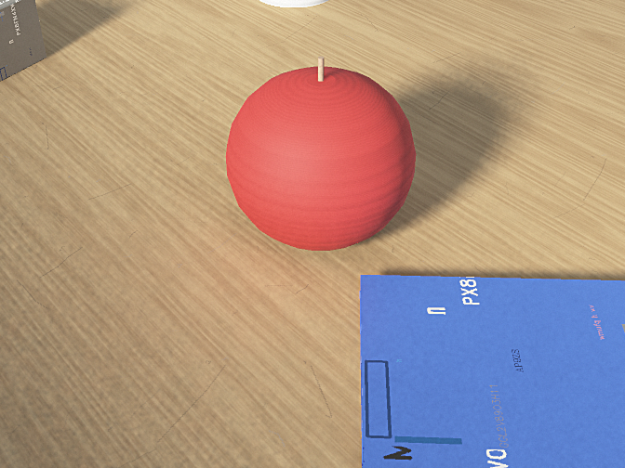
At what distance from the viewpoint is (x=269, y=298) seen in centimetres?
36.9

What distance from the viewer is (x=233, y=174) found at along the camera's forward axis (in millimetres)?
368

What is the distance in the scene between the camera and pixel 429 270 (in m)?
0.384

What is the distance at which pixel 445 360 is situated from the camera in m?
0.326

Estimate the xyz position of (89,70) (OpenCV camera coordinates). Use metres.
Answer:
(-0.139, -0.103, 0.541)

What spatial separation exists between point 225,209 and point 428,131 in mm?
129

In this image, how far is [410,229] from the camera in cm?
40.8

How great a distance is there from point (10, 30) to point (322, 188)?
27.6cm

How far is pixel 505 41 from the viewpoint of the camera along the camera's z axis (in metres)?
0.571

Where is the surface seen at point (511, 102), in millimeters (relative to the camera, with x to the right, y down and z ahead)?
(115, -76, 505)

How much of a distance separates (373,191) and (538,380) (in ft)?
0.319

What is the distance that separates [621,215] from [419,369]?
15.3 cm

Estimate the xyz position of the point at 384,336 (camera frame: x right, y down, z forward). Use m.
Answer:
(0.028, 0.040, 0.337)

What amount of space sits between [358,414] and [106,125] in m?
0.248

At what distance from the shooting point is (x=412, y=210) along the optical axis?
1.379ft

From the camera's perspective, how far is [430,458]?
0.953ft

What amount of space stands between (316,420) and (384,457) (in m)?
0.035

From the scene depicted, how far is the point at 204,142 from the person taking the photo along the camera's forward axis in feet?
1.545
